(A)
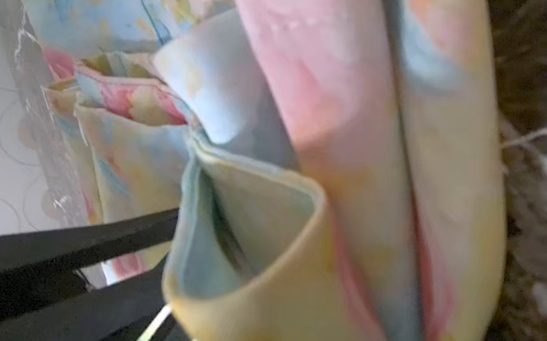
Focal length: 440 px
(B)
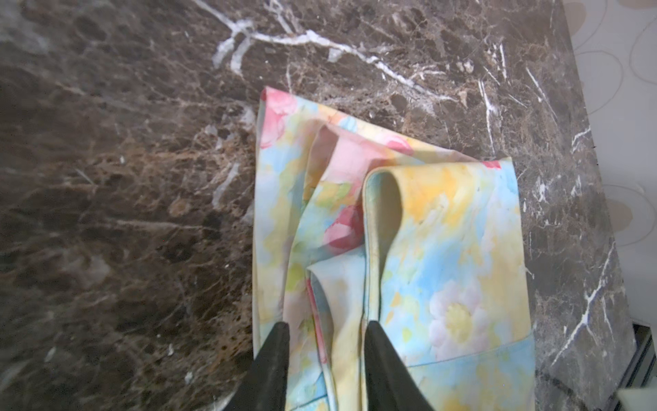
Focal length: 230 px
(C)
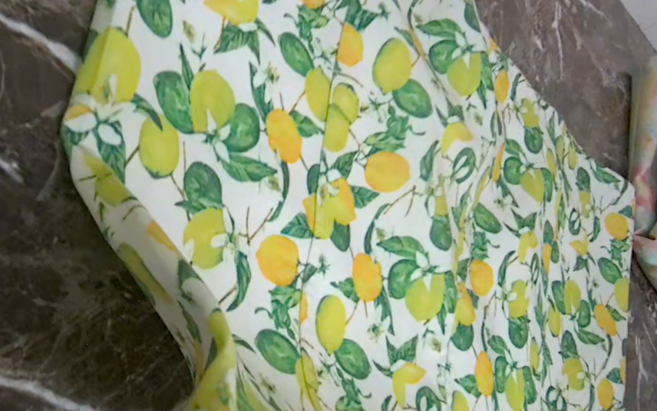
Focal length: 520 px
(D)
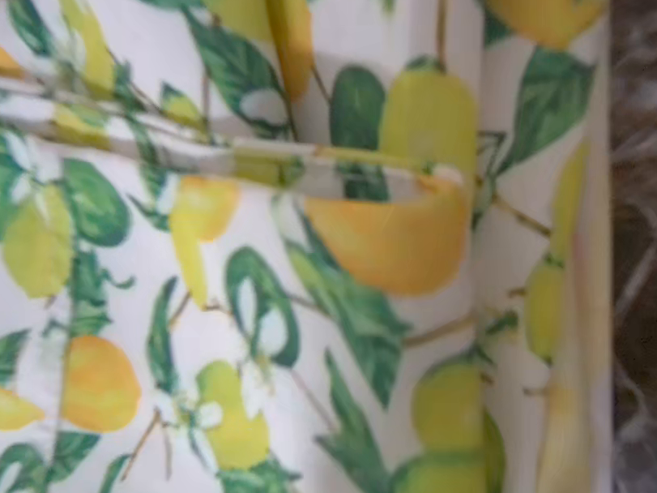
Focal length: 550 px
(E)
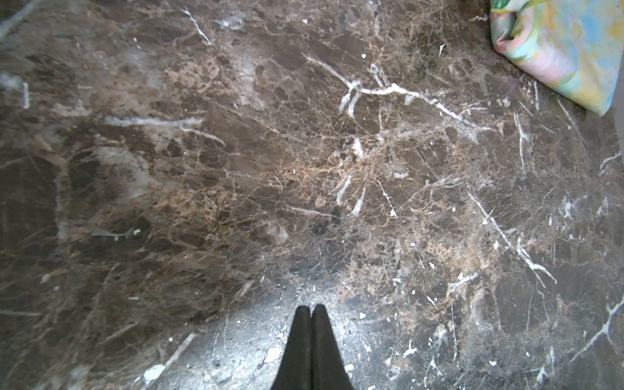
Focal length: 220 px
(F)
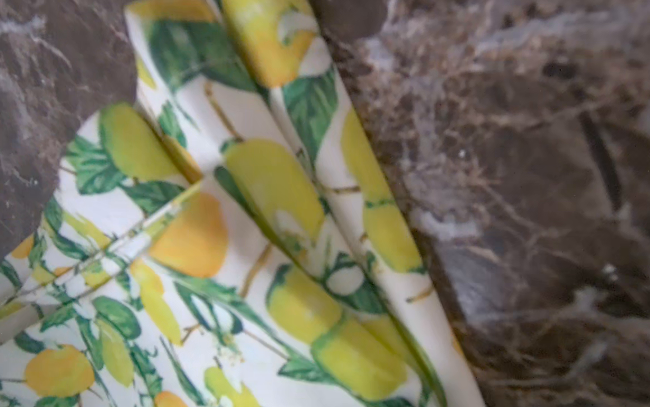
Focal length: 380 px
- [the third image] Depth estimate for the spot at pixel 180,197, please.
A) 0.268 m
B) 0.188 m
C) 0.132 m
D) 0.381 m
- B
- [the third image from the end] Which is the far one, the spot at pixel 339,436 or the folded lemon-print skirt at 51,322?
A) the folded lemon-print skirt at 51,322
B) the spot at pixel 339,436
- A
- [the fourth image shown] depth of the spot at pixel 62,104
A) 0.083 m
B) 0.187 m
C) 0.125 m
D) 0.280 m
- C
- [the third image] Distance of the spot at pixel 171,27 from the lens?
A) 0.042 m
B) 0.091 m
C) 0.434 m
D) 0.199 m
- D
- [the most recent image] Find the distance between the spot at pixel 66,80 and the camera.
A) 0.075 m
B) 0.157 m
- B
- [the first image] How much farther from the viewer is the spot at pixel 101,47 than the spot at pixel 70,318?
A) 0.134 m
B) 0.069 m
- B
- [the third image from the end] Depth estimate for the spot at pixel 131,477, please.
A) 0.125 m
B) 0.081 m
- A
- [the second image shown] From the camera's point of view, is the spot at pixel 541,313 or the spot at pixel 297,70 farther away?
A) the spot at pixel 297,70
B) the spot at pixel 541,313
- B
